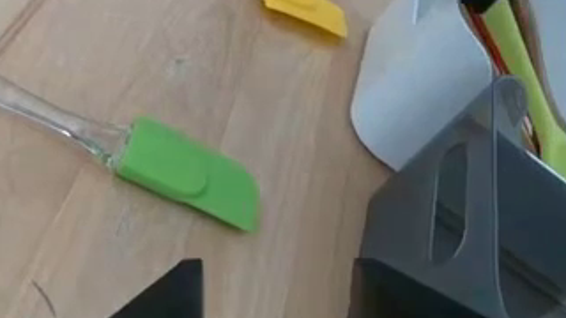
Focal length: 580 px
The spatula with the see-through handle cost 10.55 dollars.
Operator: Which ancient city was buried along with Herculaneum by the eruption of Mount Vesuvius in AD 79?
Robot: Pompeii
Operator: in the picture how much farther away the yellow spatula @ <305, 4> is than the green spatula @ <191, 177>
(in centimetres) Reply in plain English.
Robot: The gap is 11.4 cm.
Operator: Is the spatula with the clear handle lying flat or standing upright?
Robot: It is lying flat on the wooden surface.
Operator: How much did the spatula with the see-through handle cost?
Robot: It cost 10.55 dollars.
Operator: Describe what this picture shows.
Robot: A gripper's view of a wooden surface with spatulas lying on it, beside a grey container and a white container holding utensils.
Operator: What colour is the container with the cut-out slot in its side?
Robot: The container with the cut-out slot is dark grey.
